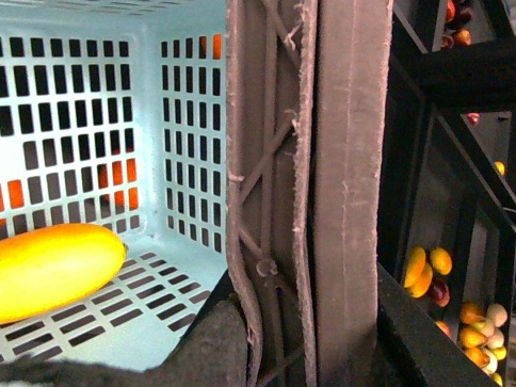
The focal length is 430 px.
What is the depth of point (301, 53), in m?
0.07
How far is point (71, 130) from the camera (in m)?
0.34
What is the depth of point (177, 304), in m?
0.31
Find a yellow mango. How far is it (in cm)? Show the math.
Location: (26, 274)
Endpoints: (15, 235), (41, 313)
Size in pixels = sqrt((41 - 15)^2 + (313 - 235)^2) = 82 px
True size ≈ 5.7 cm
Depth = focal length * true size / size in pixels = 430 * 5.7 / 82 = 29.9 cm
